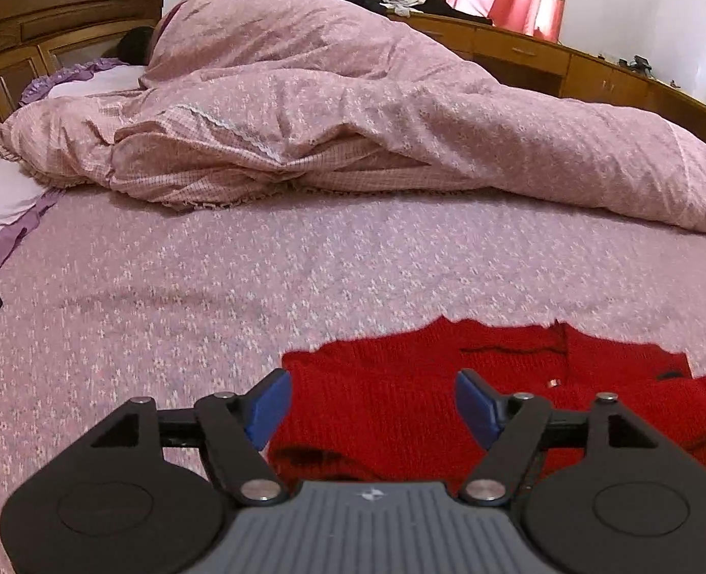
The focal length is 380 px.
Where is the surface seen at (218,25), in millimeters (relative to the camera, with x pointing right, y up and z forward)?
(-388, 728, 834)

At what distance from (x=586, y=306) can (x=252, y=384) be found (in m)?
0.401

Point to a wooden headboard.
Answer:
(29, 29)

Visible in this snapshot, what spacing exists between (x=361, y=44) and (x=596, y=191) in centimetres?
71.8

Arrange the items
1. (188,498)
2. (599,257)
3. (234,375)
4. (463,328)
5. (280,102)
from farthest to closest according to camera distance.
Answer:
(280,102)
(599,257)
(463,328)
(234,375)
(188,498)

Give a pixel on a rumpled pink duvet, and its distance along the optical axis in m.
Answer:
(375, 121), 0.518 m

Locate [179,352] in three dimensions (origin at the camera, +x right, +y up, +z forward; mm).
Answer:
(-170, -63, 342)

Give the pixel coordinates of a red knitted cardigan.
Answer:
(416,391)

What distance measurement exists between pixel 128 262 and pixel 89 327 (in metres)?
0.117

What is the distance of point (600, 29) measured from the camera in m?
1.784

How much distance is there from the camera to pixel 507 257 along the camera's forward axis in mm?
484

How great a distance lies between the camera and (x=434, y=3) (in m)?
1.832

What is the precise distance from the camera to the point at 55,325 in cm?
34.9

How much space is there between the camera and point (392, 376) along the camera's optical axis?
316mm

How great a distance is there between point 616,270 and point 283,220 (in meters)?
0.502

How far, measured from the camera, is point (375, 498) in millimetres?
58

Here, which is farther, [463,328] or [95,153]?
[95,153]

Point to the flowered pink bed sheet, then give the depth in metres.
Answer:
(171, 299), 0.396 metres

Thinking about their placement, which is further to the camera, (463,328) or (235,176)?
(235,176)

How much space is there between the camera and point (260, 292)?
0.406 meters

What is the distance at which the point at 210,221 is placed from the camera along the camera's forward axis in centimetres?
52.4
